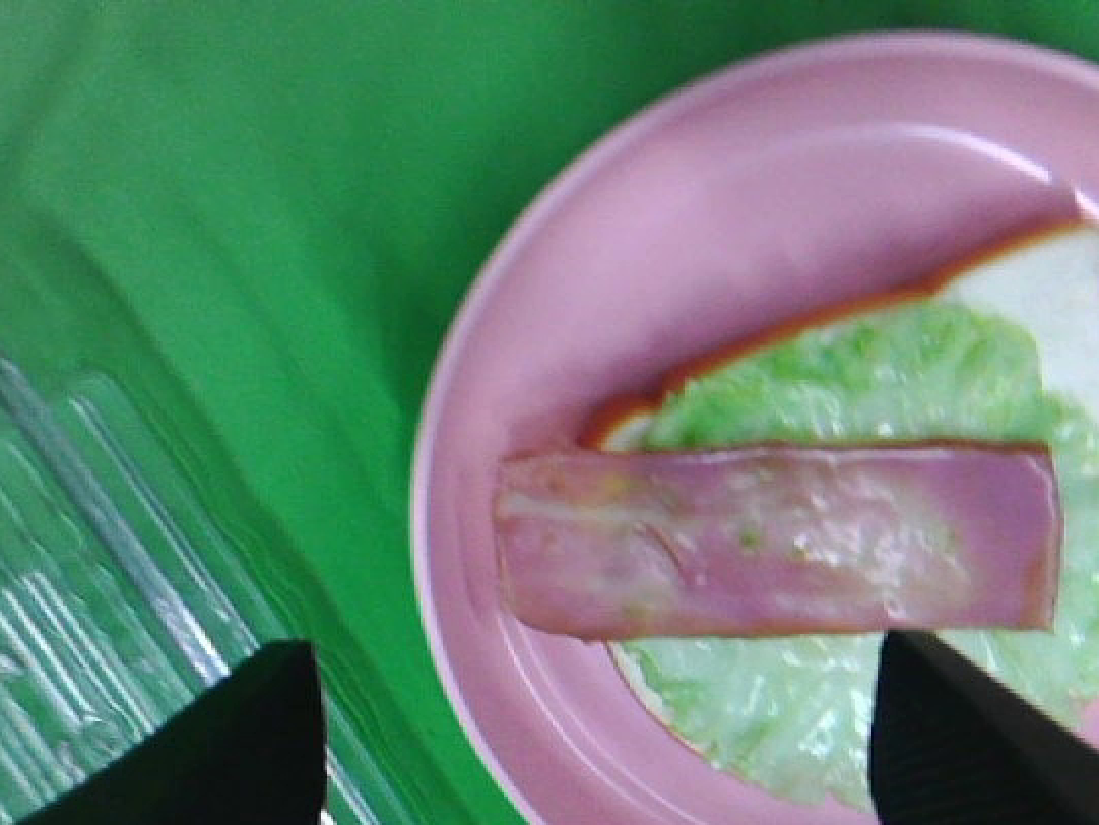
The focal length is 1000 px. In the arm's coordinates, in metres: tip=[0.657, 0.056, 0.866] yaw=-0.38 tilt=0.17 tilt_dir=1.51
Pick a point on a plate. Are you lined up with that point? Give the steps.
Plate: at (821, 173)
Spot straight below the gripper: (609, 489)
Error right in the image ≈ 0.045 m
Error up in the image ≈ 0.070 m
Image right, in the arm's axes = (cos(yaw), sin(yaw)) = (cos(-0.38), sin(-0.38)) = (0.929, -0.371)
Image up, in the arm's axes = (-sin(yaw), cos(yaw)) = (0.371, 0.929)
Move = error right × image right + error up × image up = 0.045 × (0.929, -0.371) + 0.070 × (0.371, 0.929) = (0.068, 0.048) m
Goal = tip + move = (0.657, 0.056) + (0.068, 0.048) = (0.725, 0.104) m
Distance to move = √(0.068² + 0.048²) = 0.083 m
Lined up (within 0.02 m)? 0.083 ≥ 0.02, so no
